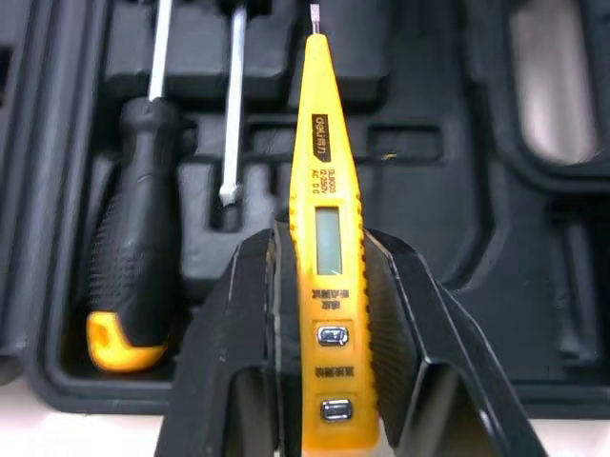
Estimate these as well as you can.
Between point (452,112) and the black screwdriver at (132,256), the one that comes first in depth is the black screwdriver at (132,256).
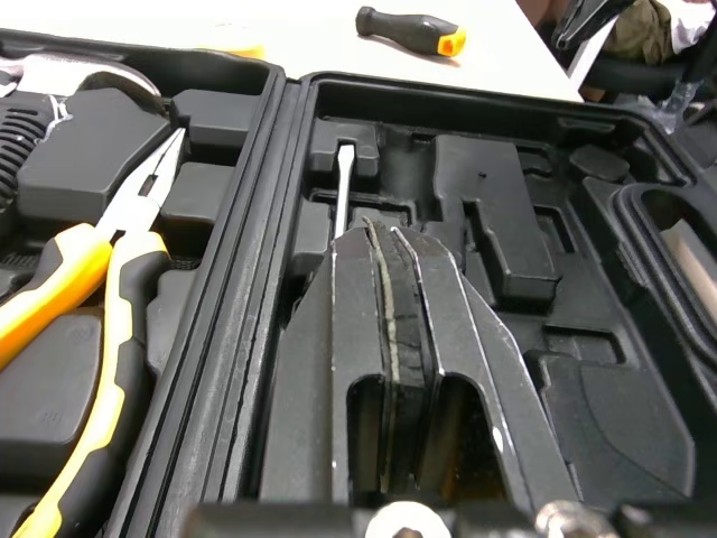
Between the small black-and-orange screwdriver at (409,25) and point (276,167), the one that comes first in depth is point (276,167).
